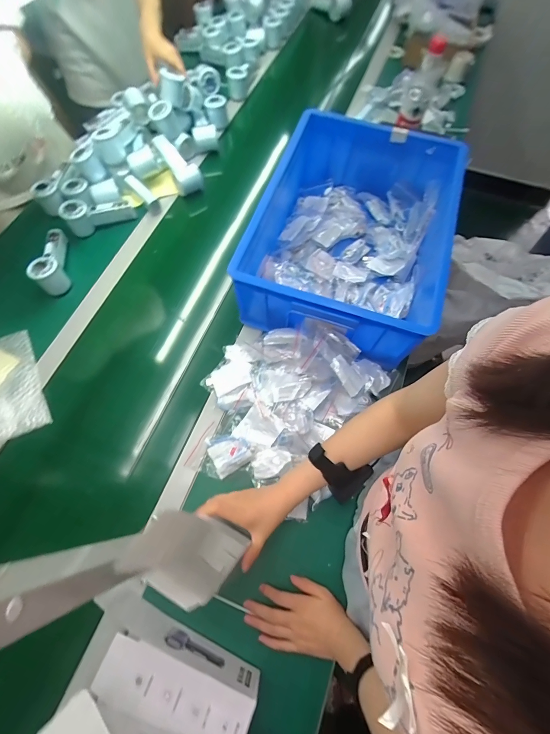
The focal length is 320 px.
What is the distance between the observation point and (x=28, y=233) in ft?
2.464

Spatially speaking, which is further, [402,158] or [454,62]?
[454,62]

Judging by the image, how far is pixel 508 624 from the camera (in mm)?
131

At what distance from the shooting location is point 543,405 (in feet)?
0.533

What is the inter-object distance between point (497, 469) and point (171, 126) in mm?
963

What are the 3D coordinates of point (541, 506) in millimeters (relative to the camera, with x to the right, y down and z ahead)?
(127, 67, 153)

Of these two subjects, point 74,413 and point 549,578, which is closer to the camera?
point 549,578

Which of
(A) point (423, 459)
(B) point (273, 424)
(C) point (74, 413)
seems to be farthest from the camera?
(C) point (74, 413)

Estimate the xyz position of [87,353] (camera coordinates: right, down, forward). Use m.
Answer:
(-0.525, -0.037, 0.897)

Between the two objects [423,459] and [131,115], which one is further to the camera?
[131,115]

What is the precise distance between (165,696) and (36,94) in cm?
87.5

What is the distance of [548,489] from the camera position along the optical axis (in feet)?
0.503

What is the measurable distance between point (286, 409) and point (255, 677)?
0.373 meters

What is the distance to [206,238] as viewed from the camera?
38.70 inches

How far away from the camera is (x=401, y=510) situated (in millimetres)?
247

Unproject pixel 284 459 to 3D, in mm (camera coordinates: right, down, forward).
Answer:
(17, 158, 550)

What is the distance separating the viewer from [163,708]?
0.384 meters

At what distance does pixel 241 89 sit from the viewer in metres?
0.935

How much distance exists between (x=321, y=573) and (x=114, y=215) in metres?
0.847

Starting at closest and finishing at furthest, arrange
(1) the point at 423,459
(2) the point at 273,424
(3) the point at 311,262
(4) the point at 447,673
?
(4) the point at 447,673 → (1) the point at 423,459 → (2) the point at 273,424 → (3) the point at 311,262

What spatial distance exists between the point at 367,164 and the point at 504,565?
0.814 m

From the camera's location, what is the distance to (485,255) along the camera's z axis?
97.7 centimetres

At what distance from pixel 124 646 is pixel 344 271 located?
0.712 meters
